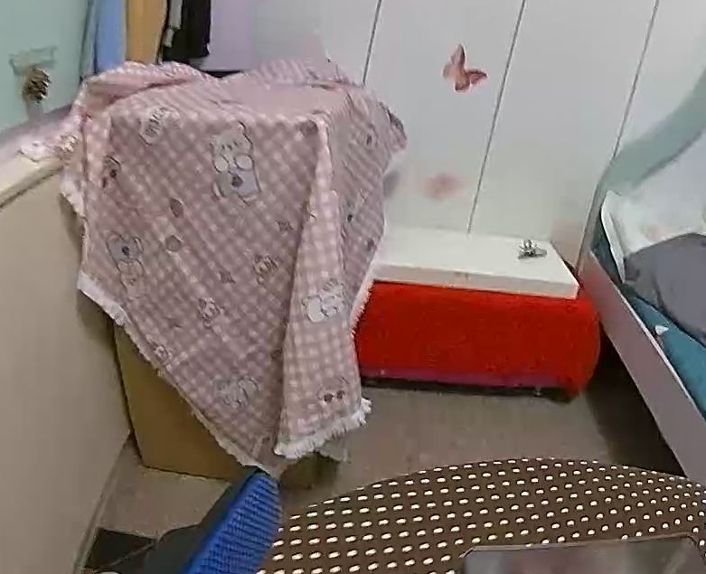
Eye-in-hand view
### How much distance separates the camera from the red bench near (478, 324)?
It's about 1.46 m away.

### How much distance separates the camera from pixel (88, 355)?
It's about 1.02 m away.

### How much distance separates the camera from the pink checked cloth near (230, 243)?
It's about 0.96 m away.

### How much distance separates the camera from pixel (362, 325)?
It's about 1.48 m away.

